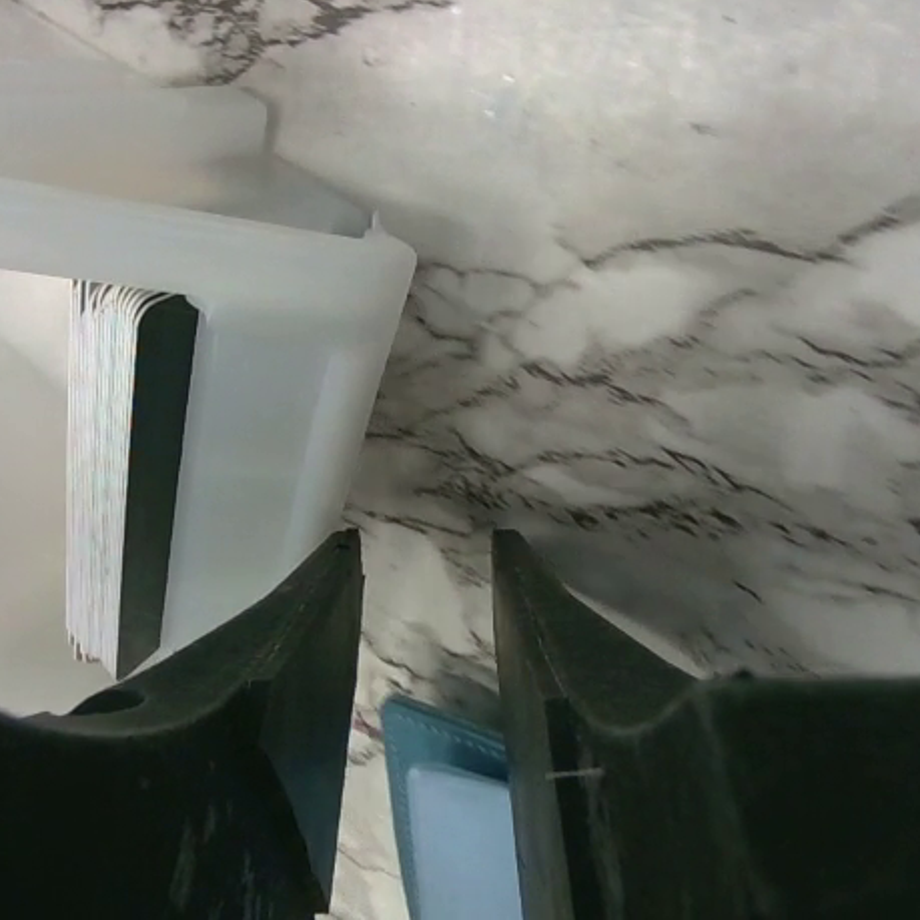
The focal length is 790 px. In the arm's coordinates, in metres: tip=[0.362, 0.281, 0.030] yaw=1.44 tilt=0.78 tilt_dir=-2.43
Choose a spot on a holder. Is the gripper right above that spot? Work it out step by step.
Holder: pixel (449, 830)
Where the gripper would land: (466, 520)
Offset right in the picture ≈ 0.010 m (as if seen from straight overhead; perspective puts the point's pixel left of the landing spot)
Offset up in the picture ≈ -0.059 m
Picture right, in the arm's axes = (cos(yaw), sin(yaw)) = (cos(1.44), sin(1.44)) = (0.130, 0.991)
Picture up, in the arm's axes = (-sin(yaw), cos(yaw)) = (-0.991, 0.130)
Move = offset right × picture right + offset up × picture up = 0.010 × (0.130, 0.991) + (-0.059) × (-0.991, 0.130) = (0.060, 0.002) m
Goal = tip + move = (0.362, 0.281) + (0.060, 0.002) = (0.422, 0.283) m
Length of the move = √(0.060² + 0.002²) = 0.060 m
Lined up (within 0.02 m)? 0.060 ≥ 0.02, so no
